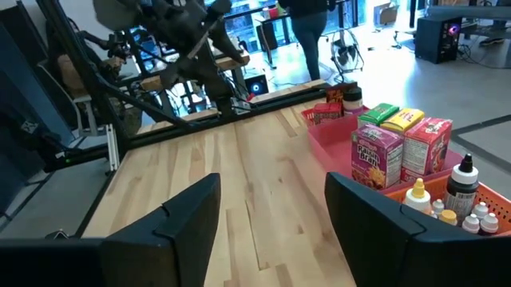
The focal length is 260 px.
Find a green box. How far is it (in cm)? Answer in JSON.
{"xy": [377, 115], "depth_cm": 47.3}
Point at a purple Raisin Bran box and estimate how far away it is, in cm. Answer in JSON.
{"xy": [377, 143], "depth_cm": 40.8}
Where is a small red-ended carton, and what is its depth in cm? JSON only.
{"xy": [428, 136], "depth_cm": 39.0}
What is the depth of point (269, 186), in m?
0.564
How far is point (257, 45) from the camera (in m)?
4.392
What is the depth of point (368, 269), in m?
0.076
